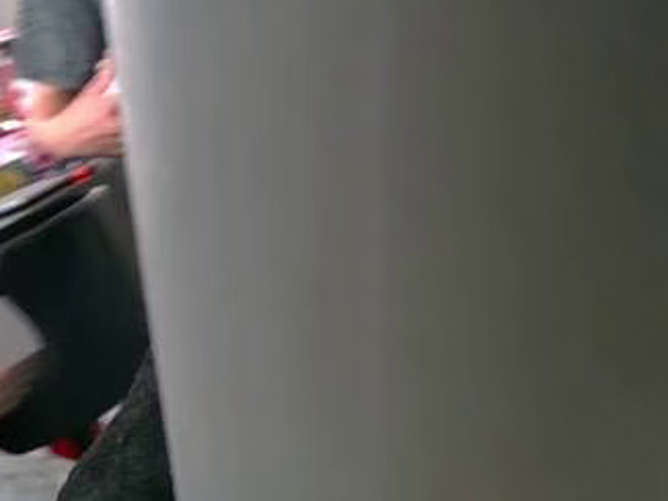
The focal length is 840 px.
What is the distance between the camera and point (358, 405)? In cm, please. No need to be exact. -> 5 centimetres
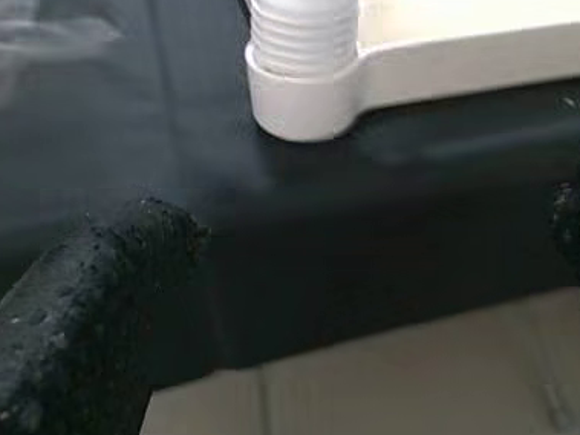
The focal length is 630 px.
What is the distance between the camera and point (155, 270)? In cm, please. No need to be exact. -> 9 centimetres
